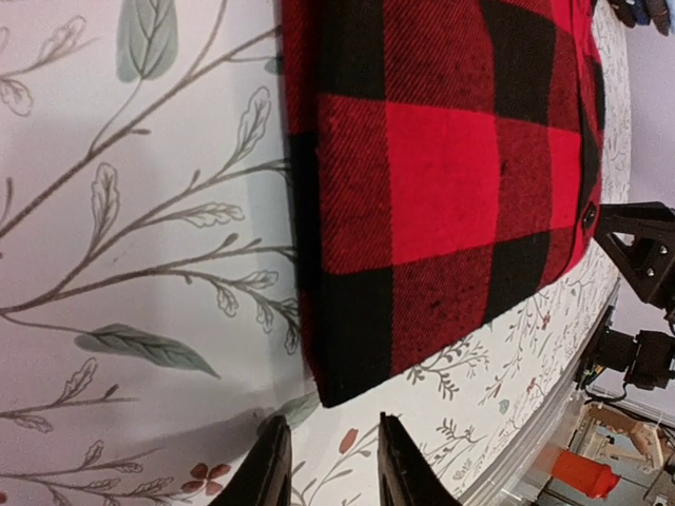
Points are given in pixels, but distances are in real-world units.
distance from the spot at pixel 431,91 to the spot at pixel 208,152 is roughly six centimetres
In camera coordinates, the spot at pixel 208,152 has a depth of seven centimetres.
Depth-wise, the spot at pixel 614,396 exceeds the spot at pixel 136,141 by fifty-five centimetres.
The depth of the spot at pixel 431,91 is eight centimetres.
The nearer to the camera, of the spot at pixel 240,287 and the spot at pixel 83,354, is the spot at pixel 83,354.
